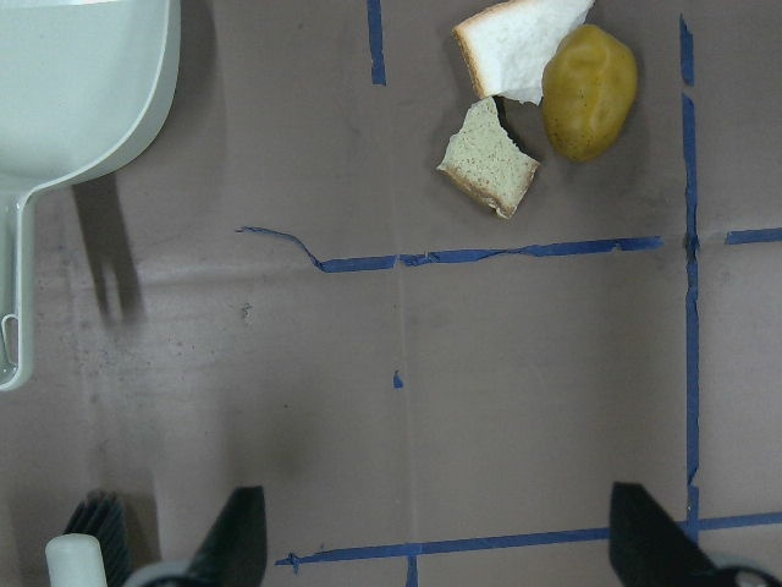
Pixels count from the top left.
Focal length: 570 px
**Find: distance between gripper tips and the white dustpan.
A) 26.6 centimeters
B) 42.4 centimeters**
B) 42.4 centimeters

